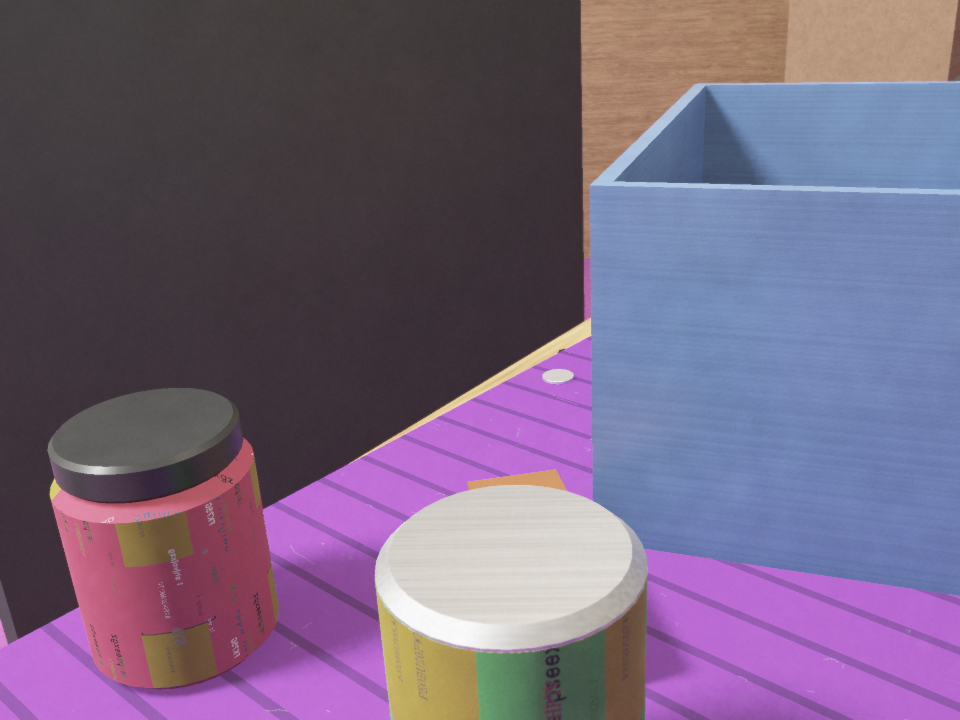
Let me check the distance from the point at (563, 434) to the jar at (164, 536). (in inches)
10.5
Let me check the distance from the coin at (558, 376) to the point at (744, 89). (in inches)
8.8
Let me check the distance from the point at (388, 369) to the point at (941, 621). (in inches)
24.8
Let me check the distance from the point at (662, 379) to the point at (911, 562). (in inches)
5.1
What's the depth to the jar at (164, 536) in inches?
13.6
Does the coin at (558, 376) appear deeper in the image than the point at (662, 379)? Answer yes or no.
yes
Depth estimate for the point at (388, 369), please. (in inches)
37.3
